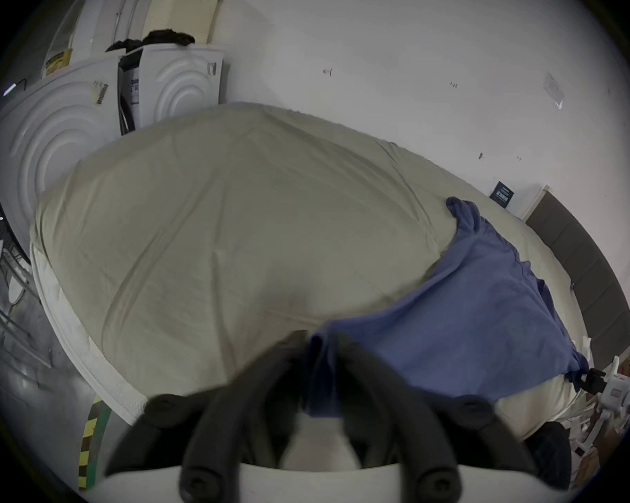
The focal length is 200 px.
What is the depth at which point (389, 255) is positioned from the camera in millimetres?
249

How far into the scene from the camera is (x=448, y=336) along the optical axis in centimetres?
16.7

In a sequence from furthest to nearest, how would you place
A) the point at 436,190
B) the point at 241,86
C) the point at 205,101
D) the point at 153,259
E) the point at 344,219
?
the point at 241,86
the point at 205,101
the point at 436,190
the point at 344,219
the point at 153,259

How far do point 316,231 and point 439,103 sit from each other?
1085 millimetres

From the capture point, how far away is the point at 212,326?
5.95 inches

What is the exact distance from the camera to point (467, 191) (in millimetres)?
674

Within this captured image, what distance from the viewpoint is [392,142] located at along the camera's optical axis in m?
0.90

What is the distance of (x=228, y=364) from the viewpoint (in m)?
0.13

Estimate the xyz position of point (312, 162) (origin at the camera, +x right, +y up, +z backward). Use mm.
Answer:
(-7, 182, -380)

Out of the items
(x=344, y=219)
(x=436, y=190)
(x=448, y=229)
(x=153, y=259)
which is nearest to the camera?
(x=153, y=259)

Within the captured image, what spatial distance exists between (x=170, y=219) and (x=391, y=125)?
1.09 m

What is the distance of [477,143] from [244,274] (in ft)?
4.28

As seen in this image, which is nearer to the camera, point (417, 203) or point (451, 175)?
point (417, 203)

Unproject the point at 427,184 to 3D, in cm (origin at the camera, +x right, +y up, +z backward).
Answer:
(32.8, 19.6, -49.8)

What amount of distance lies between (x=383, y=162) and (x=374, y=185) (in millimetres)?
193

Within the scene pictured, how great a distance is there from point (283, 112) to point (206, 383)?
94.6 centimetres

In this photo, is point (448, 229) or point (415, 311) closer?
point (415, 311)

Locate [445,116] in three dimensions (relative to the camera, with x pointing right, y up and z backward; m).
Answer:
(0.689, 0.721, -0.733)

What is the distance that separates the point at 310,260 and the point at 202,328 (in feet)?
0.42

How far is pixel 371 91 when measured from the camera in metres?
0.77

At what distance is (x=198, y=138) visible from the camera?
1.240ft

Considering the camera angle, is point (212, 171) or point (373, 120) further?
point (373, 120)

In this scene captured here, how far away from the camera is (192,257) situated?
18.9cm
